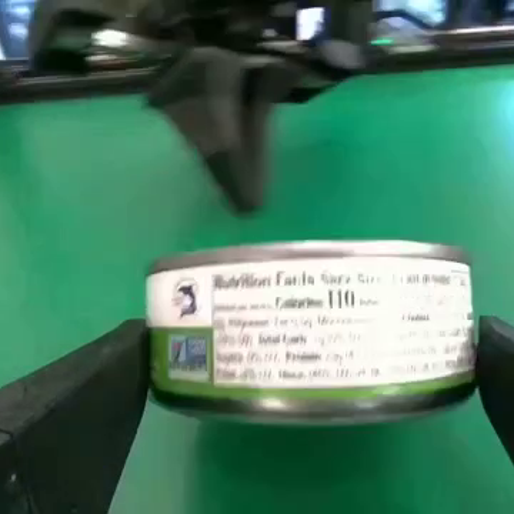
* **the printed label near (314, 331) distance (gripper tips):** 2.4 cm
